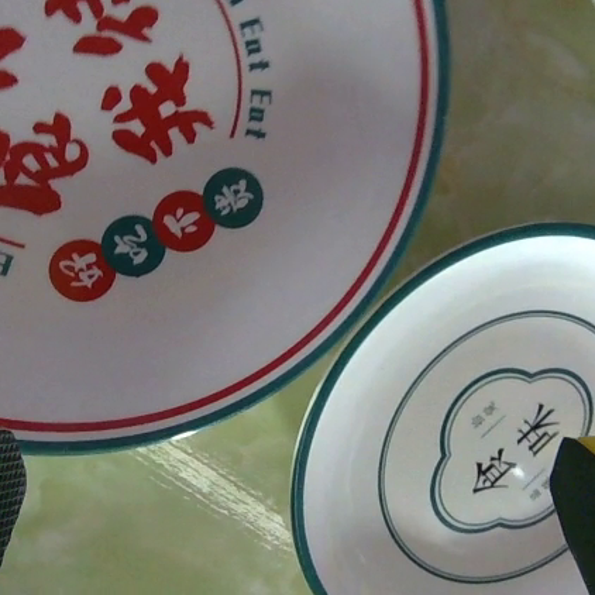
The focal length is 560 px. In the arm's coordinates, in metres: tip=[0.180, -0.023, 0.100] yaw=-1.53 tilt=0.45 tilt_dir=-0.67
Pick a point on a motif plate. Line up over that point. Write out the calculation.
Motif plate: pixel (508, 411)
Spot straight below the gripper: (213, 308)
Gap right in the picture ~ 0.117 m
Gap up in the picture ~ -0.051 m
Picture right, in the arm's axes = (cos(yaw), sin(yaw)) = (cos(-1.53), sin(-1.53)) = (0.041, -0.999)
Picture up, in the arm's axes = (-sin(yaw), cos(yaw)) = (0.999, 0.041)
Move = gap right * picture right + gap up * picture up = 0.117 * (0.041, -0.999) + (-0.051) * (0.999, 0.041) = (-0.046, -0.119) m
Target = tip + move = (0.180, -0.023) + (-0.046, -0.119) = (0.134, -0.142) m
Distance to move = sqrt((-0.046)**2 + (-0.119)**2) = 0.128 m
Lined up before moving (within 0.02 m)? 0.128 >= 0.02, so no
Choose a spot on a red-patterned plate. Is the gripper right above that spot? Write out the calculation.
Red-patterned plate: pixel (112, 130)
Spot straight below the gripper: (213, 308)
Gap right in the picture ~ -0.028 m
Gap up in the picture ~ 0.053 m
Picture right, in the arm's axes = (cos(yaw), sin(yaw)) = (cos(-1.53), sin(-1.53)) = (0.041, -0.999)
Picture up, in the arm's axes = (-sin(yaw), cos(yaw)) = (0.999, 0.041)
Move = gap right * picture right + gap up * picture up = -0.028 * (0.041, -0.999) + 0.053 * (0.999, 0.041) = (0.052, 0.030) m
Target = tip + move = (0.180, -0.023) + (0.052, 0.030) = (0.232, 0.007) m
Distance to move = sqrt(0.052**2 + 0.030**2) = 0.060 m
Lined up (within 0.02 m)? 0.060 >= 0.02, so no
